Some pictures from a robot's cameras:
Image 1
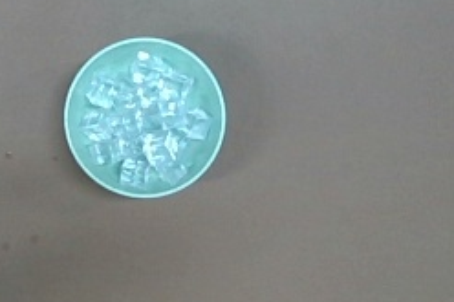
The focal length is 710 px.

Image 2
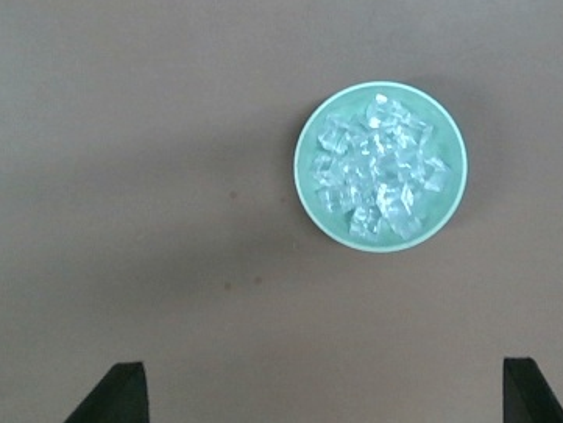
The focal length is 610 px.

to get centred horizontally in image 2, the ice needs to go left.
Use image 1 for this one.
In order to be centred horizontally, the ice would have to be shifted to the right.
